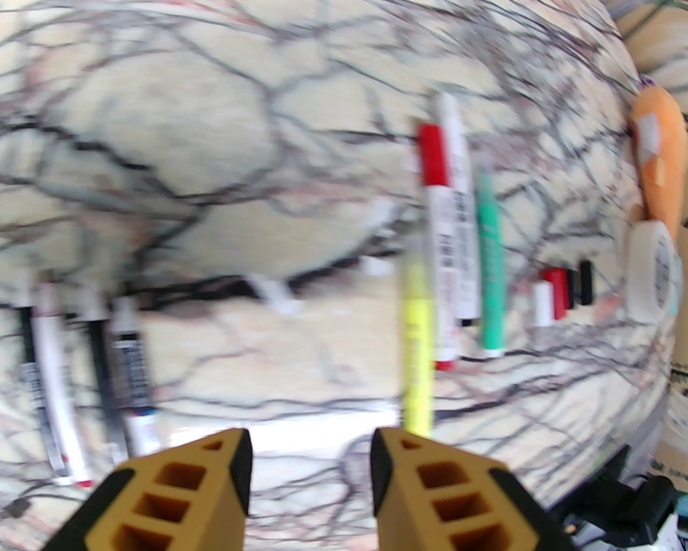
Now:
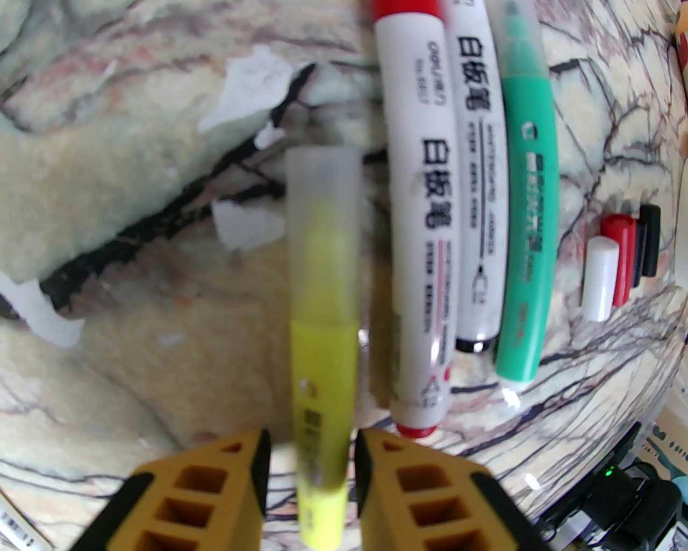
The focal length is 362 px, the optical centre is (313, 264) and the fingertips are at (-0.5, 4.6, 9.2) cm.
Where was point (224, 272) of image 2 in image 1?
[366, 284]
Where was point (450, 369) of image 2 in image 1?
[455, 330]
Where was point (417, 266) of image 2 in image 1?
[438, 281]
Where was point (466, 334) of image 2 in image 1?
[460, 315]
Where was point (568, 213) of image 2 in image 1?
[514, 267]
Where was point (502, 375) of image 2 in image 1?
[484, 347]
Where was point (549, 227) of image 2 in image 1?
[497, 271]
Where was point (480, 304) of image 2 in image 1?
[466, 301]
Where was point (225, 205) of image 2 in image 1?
[368, 258]
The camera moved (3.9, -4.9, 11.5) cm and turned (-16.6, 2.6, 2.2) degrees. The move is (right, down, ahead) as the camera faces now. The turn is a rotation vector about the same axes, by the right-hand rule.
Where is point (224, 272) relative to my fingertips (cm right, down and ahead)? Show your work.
Match in image 1: (366, 284)
Lens distortion: small
Without the rotation = (366, 284) rotated by (16.6, -2.6, -2.2) degrees = (349, 176)
Parallax in x = 349 - 224 = 125 px
Pixels from centre = 349 - 313 = 36 px
Depth = (focal length * move right - pixels from centre * move ahead) / parallax = (362 * 3.9 - 36 * 11.5) / 125 = (1411.8 - 414) / 125 = 997.8 / 125 = 8.0 cm
Right of the camera = (x - centre x) * depth / focal length = (224 - 313) * 8.0 / 362 = -2.0 cm
Down from the camera = (y - centre y) * depth / focal length = (272 - 264) * 8.0 / 362 = 0.2 cm
Offset = (right, down, depth) - fingertips = (-2.0, 0.2, 8.0) - (-0.5, 4.6, 9.2) = (-1.5, -4.4, -1.2) cm
Between the fingers? no
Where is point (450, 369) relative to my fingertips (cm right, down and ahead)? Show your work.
Match in image 1: (455, 330)
Lens distortion: small
Without the rotation = (455, 330) rotated by (16.6, -2.6, -2.2) degrees = (436, 219)
Parallax in y = 219 - 369 = -150 px
Pixels from centre = 219 - 264 = -45 px
Depth = (focal length * move down - pixels from centre * move ahead) / parallax = (362 * (-4.9) - (-45) * 11.5) / (-150) = (-1773.8 - (-517.5)) / (-150) = -1256.3 / (-150) = 8.4 cm
Right of the camera: about 3.5 cm
Down from the camera: about 2.7 cm
Offset = (right, down, depth) - fingertips = (3.5, 2.7, 8.4) - (-0.5, 4.6, 9.2) = (4.0, -1.9, -0.8) cm
Between the fingers? no
